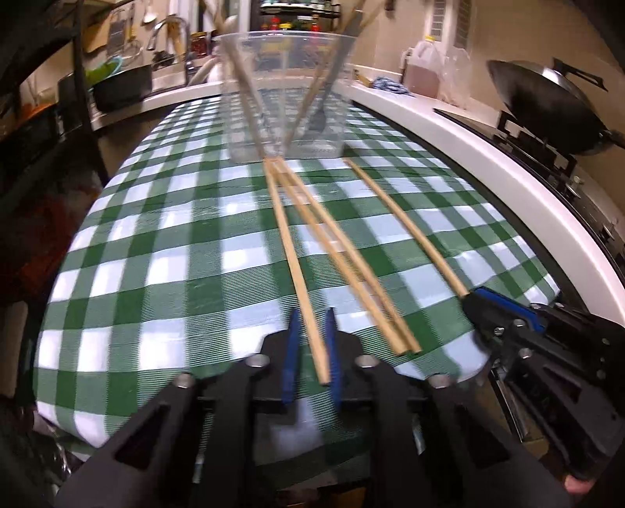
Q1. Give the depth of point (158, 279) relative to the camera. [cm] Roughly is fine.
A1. It's 14 cm away.

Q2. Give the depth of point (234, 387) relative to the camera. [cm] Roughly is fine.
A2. It's 7 cm away.

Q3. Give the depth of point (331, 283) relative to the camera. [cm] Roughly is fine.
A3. It's 15 cm away.

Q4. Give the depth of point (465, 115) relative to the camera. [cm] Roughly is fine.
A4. It's 51 cm away.

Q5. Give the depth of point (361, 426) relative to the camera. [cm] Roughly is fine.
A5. It's 9 cm away.

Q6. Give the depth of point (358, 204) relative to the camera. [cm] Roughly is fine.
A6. It's 21 cm away.

